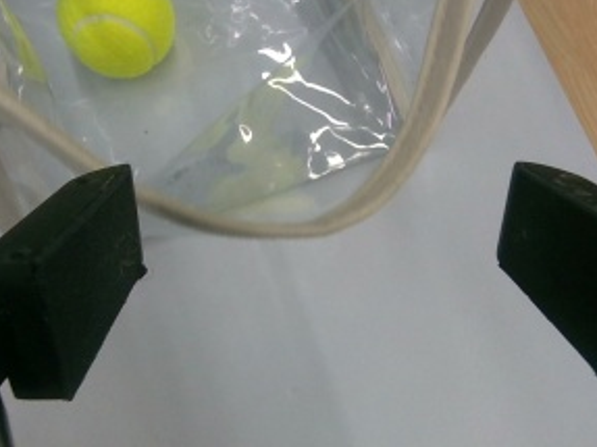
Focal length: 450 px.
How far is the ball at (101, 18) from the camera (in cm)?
25.3
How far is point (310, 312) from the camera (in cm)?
28.4
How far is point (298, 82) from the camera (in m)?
0.308
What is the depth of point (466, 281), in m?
0.290
